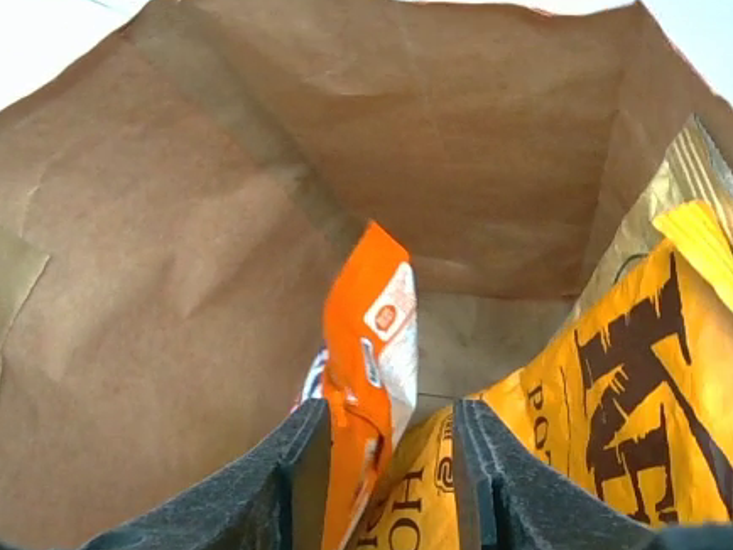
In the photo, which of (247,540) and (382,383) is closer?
(247,540)

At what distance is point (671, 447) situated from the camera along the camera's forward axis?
14.4 centimetres

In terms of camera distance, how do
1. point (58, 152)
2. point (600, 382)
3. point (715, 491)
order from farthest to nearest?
point (58, 152), point (600, 382), point (715, 491)

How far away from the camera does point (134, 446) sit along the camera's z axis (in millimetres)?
246

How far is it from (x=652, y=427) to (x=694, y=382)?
18 mm

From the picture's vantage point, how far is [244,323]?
28.0cm

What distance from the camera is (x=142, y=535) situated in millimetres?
74

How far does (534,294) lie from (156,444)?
21.3 cm

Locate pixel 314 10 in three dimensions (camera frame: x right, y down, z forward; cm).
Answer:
(-1.3, -6.9, 18.2)

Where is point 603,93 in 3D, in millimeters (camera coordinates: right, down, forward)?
(69, -53, 193)

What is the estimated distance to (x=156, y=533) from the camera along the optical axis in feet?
0.24

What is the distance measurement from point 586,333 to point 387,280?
6.8 cm

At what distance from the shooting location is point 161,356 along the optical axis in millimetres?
254

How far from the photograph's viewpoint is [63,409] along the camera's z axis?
0.22m

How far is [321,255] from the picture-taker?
30.3cm

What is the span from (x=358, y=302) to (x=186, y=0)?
0.10 m

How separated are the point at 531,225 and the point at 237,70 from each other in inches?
6.02

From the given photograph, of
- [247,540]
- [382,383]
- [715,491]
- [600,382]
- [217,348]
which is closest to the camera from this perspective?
[247,540]

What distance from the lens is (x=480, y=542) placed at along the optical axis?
92 mm

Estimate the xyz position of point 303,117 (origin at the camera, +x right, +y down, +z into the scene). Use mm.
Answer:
(-21, -52, 229)

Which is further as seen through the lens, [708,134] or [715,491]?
[708,134]

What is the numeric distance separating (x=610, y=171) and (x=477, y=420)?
0.451ft
